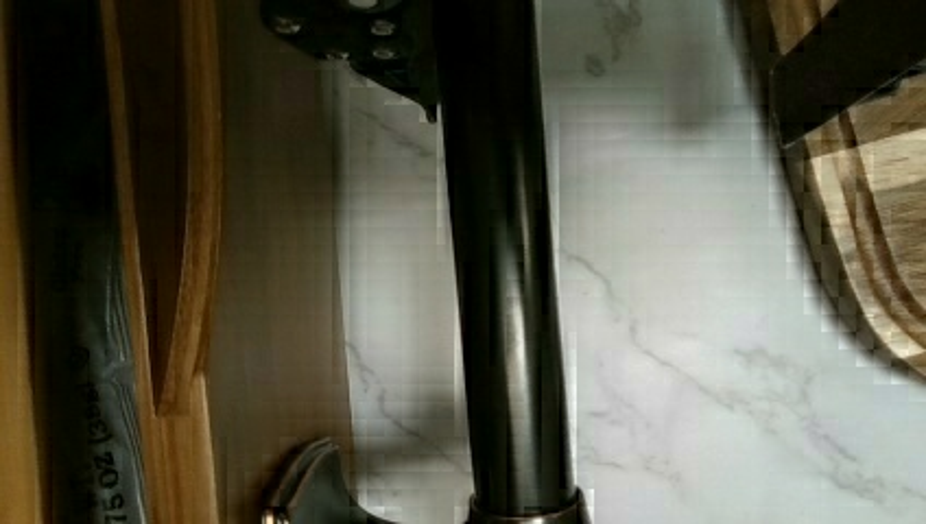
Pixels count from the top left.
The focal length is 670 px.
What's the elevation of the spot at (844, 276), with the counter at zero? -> 1.5cm
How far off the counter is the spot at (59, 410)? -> 12.2cm
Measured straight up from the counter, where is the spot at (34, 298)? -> 12.7cm
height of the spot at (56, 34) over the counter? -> 11.8cm
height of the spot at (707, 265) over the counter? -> 0.0cm
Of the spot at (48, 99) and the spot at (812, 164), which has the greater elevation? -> the spot at (48, 99)
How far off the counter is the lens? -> 22.2cm
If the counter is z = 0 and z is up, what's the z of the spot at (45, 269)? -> 12.3cm
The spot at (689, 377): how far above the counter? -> 0.0cm
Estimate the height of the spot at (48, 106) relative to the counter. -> 12.0cm
